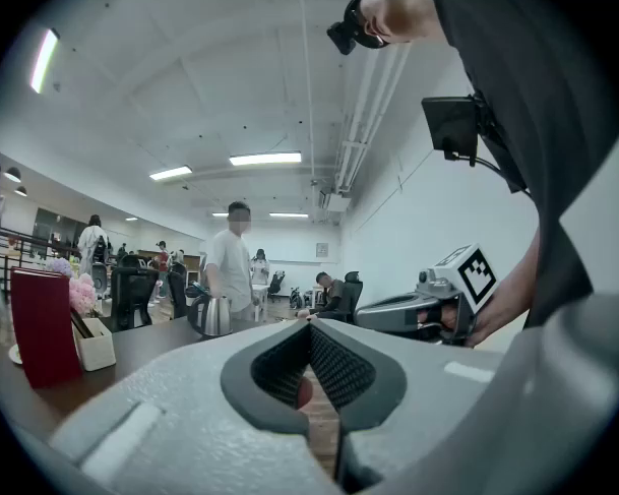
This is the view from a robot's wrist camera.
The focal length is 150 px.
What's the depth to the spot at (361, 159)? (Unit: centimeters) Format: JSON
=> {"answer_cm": 210.4}
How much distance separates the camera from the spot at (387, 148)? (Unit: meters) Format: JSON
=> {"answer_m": 1.984}
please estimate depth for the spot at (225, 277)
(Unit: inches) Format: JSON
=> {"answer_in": 42.9}
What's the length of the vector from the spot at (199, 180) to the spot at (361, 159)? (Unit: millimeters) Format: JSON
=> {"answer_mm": 4237}
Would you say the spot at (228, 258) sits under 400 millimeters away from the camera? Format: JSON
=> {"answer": false}
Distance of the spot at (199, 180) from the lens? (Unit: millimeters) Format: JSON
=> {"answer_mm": 3602}
